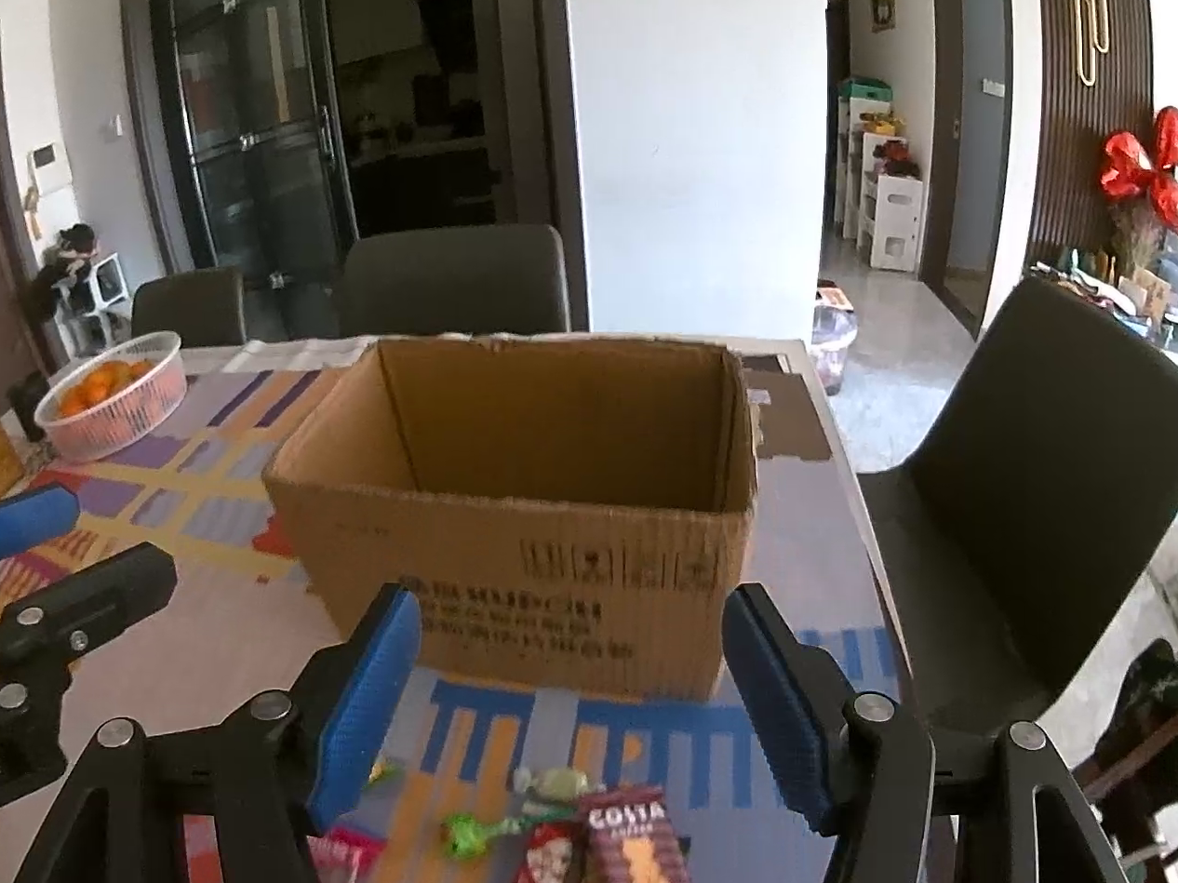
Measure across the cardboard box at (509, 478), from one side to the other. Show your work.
Physical span ≈ 20.2 cm
Edge pixels: (494, 676), (520, 341)
Span in pixels = √((520 - 494)² + (676 - 341)²) = 336 px
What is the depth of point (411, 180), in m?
3.23
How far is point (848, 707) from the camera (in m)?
0.07
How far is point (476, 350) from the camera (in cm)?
35.5
